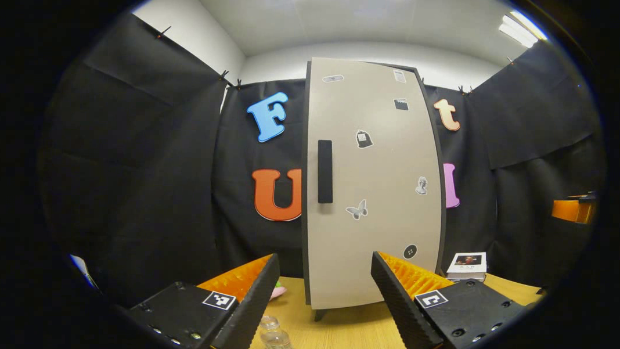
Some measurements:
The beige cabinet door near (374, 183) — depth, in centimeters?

Roughly 43.3 centimeters from the viewpoint.

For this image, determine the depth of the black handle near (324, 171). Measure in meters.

It's about 0.431 meters away.

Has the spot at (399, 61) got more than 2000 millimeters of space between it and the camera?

no

